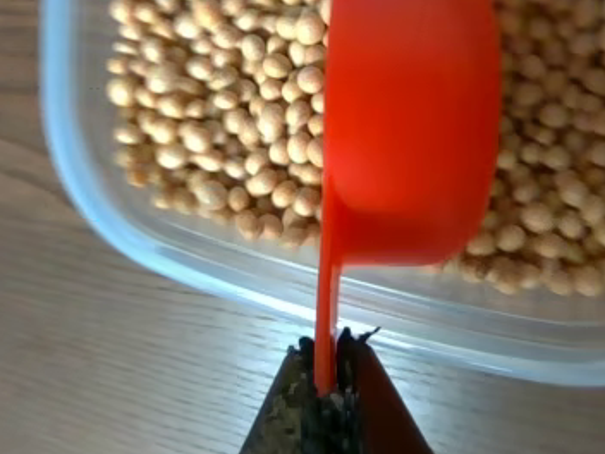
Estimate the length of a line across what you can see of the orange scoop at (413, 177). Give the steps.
Physical span ≈ 2.9 cm
Edges: (325, 174), (490, 181)
Apparent span = √((490 − 325)² + (181 − 174)²) = 165 px
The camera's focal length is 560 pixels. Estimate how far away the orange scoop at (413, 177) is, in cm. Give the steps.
Distance = focal length × physical span ÷ apparent span = 560 × 2.9 ÷ 165 = 9.8 cm
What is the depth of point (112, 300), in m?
0.236
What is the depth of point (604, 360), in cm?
10.7
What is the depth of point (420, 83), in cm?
9.2
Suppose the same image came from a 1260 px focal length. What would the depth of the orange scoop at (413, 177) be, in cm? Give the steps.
Distance = focal length × physical span ÷ apparent span = 1260 × 2.9 ÷ 165 = 22.1 cm
